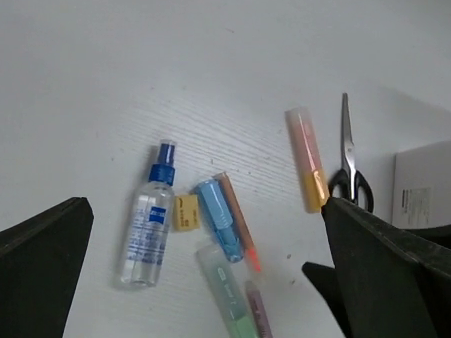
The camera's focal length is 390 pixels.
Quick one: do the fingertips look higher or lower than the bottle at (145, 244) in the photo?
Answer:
Higher
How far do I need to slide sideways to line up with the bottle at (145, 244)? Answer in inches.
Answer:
2.3 in to the left
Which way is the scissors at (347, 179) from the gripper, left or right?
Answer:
Right
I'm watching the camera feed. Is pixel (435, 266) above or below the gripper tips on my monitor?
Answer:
Below
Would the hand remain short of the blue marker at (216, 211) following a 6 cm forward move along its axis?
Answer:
Yes
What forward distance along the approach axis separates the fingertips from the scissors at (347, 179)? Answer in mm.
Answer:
187 mm
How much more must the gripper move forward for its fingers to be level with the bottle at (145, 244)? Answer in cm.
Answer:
7.3 cm
